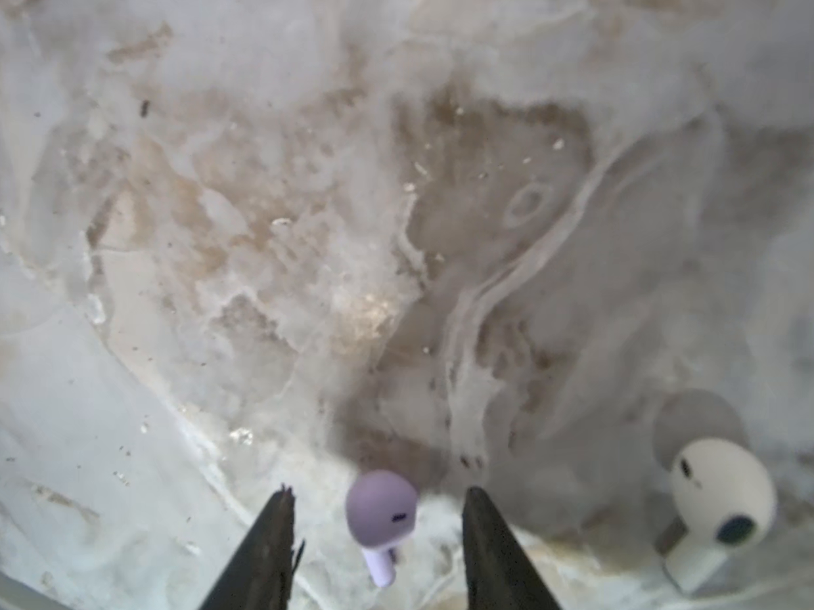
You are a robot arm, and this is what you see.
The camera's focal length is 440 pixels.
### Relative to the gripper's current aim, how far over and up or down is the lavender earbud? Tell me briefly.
That's 0.4 cm right and 0.3 cm up.

